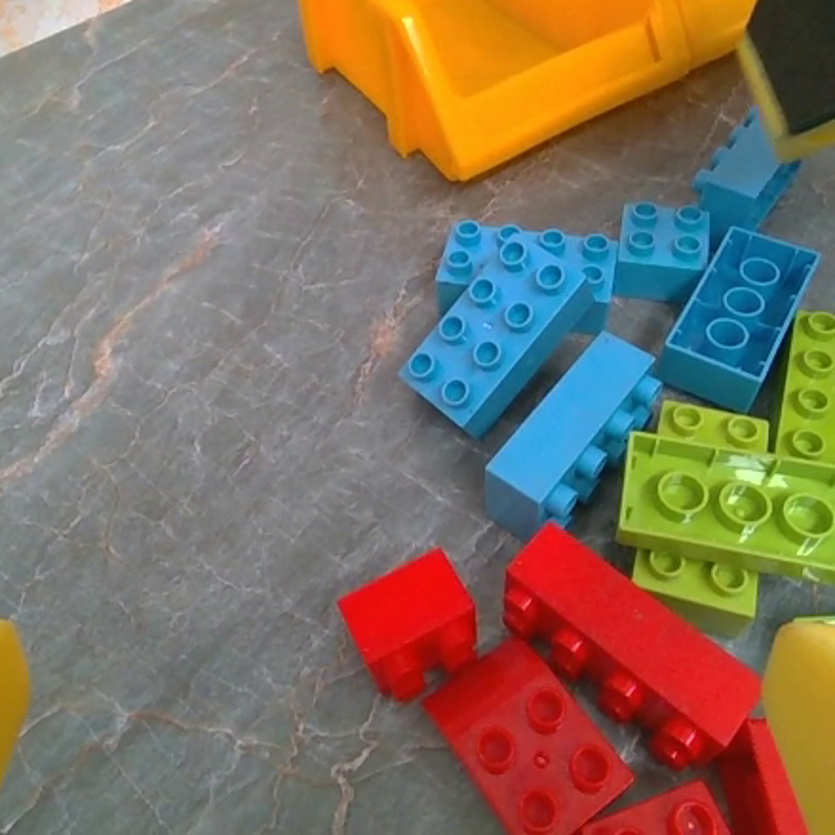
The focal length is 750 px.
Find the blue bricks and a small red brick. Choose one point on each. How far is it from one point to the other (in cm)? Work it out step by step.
Blue bricks: at (510, 331), depth ~ 24.4 cm
Small red brick: at (409, 619), depth ~ 19.2 cm
Offset in the image plane ~ 8.4 cm
Depth offset = 24.4 - 19.2 = 5.2 cm
Total distance = sqrt(offset in the image plane**2 + depth offset**2) = sqrt(8.4**2 + 5.2**2) = 9.9 cm
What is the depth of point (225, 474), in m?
0.261
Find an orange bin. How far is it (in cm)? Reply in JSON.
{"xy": [487, 29], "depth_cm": 40.6}
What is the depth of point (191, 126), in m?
0.390
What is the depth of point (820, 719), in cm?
8.3
